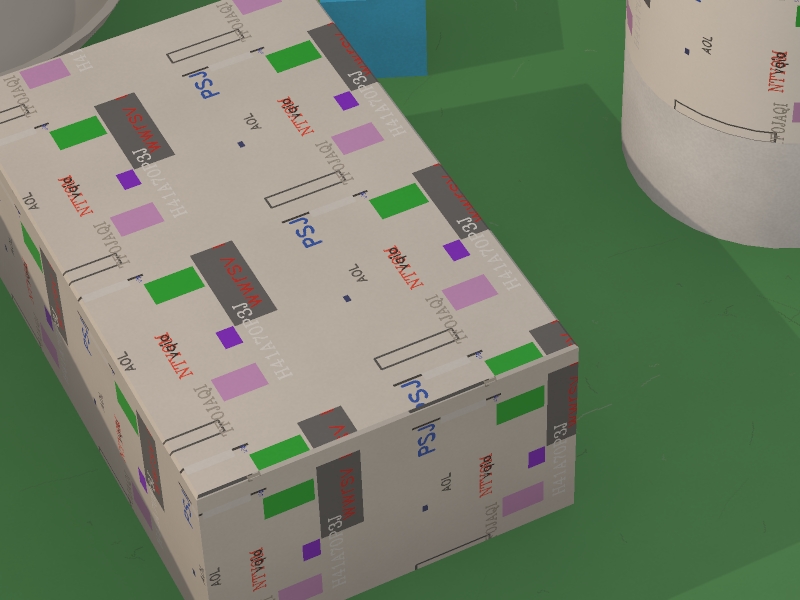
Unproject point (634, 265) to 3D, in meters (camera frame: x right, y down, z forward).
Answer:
(0.065, -0.009, 0.772)

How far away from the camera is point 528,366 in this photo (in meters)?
0.667

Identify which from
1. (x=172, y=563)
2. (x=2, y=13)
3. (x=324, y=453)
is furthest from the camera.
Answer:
(x=2, y=13)

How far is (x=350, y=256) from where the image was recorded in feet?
2.271

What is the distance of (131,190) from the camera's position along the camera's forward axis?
710 mm

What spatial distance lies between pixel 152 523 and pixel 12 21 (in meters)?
0.207

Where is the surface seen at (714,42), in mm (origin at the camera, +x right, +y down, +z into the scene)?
(82, -67, 729)

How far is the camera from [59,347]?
0.730m

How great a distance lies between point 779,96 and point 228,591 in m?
0.197

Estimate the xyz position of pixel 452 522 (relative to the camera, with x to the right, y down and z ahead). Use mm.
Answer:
(13, 55, 695)

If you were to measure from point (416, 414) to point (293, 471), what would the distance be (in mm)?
32

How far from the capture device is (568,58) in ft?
2.726

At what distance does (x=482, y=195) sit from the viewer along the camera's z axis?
792 mm

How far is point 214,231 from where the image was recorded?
69.9cm

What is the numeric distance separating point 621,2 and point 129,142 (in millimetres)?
192

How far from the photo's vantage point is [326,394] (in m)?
0.661

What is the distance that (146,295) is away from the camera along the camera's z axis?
26.97 inches

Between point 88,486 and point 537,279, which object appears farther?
point 537,279

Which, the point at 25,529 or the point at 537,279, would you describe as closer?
the point at 25,529

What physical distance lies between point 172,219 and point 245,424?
0.071 meters

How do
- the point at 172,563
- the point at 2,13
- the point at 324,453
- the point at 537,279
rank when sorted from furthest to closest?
the point at 2,13
the point at 537,279
the point at 172,563
the point at 324,453

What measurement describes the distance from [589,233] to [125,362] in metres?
0.166

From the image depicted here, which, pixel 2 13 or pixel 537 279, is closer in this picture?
pixel 537 279
